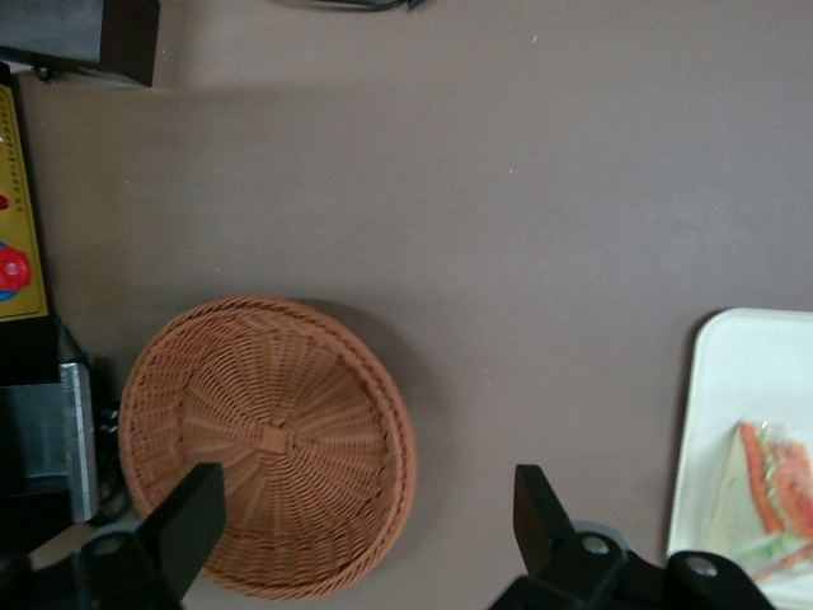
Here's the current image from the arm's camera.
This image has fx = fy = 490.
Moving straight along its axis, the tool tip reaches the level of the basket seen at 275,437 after 30.4 centimeters.
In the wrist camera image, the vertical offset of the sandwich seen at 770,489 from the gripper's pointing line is 11.7 centimeters down.
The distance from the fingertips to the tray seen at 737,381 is 39.7 centimeters.
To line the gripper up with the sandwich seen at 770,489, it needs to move 28.9 centimeters right.
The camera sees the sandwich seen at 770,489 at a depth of 37.4 centimeters.
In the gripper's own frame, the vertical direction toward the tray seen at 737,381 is down.
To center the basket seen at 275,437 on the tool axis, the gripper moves 11.9 centimeters left and 12.3 centimeters down.
